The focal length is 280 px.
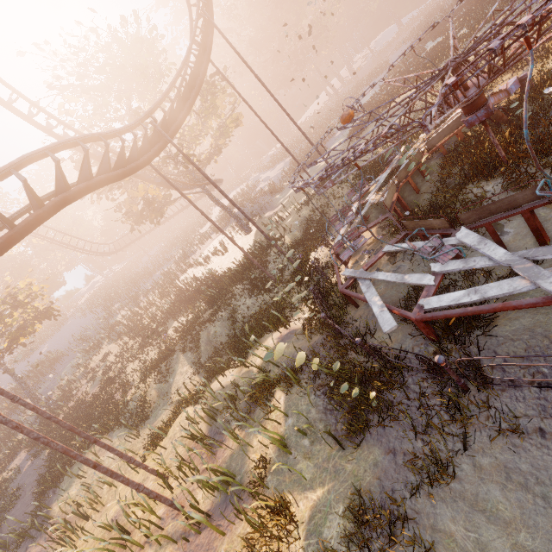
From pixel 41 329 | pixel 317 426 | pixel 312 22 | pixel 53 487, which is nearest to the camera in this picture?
pixel 317 426

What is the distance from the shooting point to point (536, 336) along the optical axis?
4824 mm

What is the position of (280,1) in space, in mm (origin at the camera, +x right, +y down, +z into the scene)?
(801, -46406, 46625)

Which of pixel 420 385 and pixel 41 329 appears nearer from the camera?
pixel 420 385

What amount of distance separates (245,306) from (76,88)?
20163 millimetres

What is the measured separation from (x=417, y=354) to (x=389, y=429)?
1708mm

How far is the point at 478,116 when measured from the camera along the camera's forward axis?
7.24 m

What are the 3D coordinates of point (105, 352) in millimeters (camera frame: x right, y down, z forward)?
(-16838, 7545, 27281)

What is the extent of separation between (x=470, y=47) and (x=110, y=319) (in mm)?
37780

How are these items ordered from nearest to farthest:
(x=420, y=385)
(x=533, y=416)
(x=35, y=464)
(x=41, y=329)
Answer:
1. (x=533, y=416)
2. (x=420, y=385)
3. (x=35, y=464)
4. (x=41, y=329)

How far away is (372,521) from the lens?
449 centimetres

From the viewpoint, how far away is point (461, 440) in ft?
15.1

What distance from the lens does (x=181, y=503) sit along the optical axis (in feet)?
27.1

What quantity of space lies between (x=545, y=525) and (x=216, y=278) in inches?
796

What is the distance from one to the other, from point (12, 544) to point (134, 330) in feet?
48.5

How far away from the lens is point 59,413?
22328 mm

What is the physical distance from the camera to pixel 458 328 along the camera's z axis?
19.3 feet

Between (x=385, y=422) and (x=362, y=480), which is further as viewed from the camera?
(x=385, y=422)

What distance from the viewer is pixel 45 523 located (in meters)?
12.8

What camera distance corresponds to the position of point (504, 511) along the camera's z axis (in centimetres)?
366

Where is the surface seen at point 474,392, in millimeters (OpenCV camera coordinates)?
(3534, 2077, 4906)

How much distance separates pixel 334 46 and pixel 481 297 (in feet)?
245
